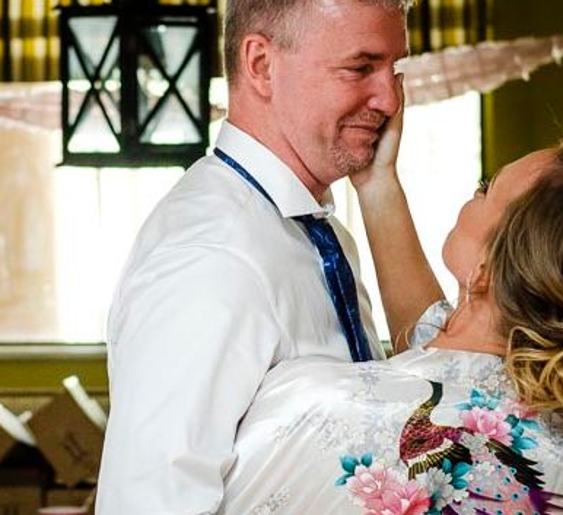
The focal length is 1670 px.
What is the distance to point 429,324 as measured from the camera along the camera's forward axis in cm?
184

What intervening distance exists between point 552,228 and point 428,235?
402cm

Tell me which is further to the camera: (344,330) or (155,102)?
(155,102)

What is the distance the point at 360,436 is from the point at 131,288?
0.90 feet

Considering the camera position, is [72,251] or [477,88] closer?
[477,88]

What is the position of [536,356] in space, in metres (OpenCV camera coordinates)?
(0.24, 0.09, 1.59)

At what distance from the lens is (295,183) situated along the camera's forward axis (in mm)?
1855

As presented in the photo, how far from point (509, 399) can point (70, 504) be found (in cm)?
215

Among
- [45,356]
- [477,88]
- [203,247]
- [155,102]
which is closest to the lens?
[203,247]

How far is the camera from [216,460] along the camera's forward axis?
1563 millimetres

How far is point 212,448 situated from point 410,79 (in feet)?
10.3

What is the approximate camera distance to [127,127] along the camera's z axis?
313 cm

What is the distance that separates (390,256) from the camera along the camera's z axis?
2089mm

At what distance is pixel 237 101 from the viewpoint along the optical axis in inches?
74.6

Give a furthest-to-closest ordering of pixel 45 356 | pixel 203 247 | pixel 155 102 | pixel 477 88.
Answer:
pixel 45 356 → pixel 477 88 → pixel 155 102 → pixel 203 247

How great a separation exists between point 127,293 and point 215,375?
144mm

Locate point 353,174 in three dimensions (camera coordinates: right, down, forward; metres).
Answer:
(0.09, -0.10, 2.01)

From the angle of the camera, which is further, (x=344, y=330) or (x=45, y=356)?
(x=45, y=356)

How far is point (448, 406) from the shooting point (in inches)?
62.7

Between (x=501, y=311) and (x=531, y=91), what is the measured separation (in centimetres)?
381

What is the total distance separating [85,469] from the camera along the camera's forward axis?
3.64m

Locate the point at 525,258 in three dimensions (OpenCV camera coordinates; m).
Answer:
(0.23, 0.00, 1.60)

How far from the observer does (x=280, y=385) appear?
1.62 meters
